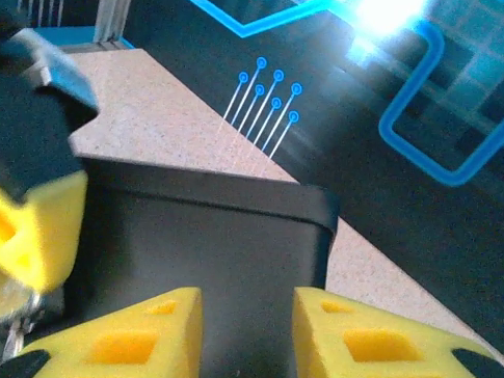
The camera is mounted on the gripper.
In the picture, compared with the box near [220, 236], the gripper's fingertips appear lower.
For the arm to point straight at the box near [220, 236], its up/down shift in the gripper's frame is 1 in down.
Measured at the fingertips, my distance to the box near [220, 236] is 3 in.
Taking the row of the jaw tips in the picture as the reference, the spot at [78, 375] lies below it.
